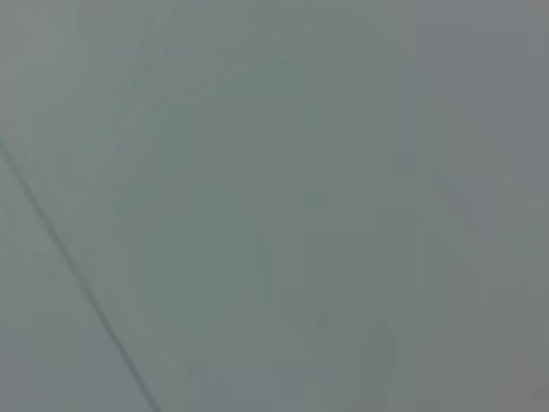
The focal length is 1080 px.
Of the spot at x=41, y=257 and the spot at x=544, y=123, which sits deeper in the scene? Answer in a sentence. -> That's the spot at x=41, y=257.
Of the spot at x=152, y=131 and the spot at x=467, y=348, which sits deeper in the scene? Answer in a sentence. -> That's the spot at x=152, y=131.
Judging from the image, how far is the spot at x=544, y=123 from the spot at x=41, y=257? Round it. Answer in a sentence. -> My estimate is 16 inches.
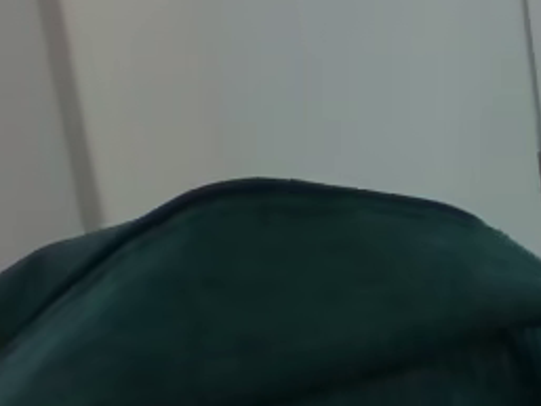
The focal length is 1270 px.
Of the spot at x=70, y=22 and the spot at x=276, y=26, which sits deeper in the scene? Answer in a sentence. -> That's the spot at x=70, y=22.
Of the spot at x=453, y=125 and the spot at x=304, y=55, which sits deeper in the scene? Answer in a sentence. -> That's the spot at x=304, y=55.
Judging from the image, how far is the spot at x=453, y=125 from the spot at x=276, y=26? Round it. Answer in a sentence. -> My estimate is 8 inches.
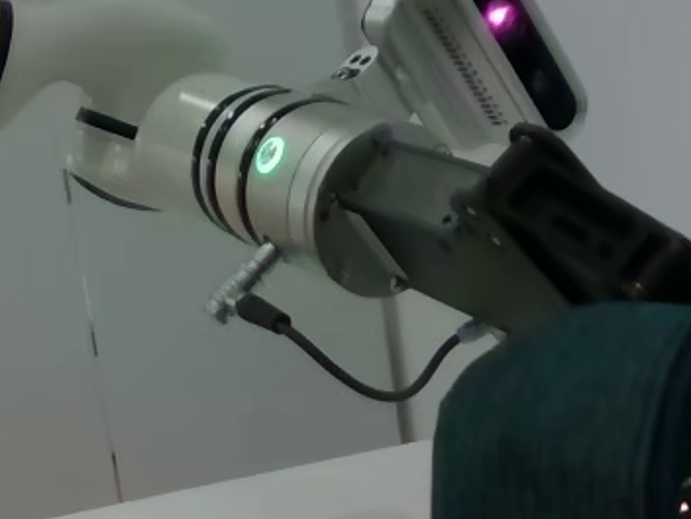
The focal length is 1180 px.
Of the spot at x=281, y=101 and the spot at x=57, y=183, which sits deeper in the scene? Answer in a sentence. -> That's the spot at x=57, y=183.
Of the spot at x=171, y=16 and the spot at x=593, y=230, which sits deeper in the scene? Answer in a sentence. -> That's the spot at x=171, y=16.
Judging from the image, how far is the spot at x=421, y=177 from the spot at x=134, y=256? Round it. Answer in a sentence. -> My estimate is 45 inches.
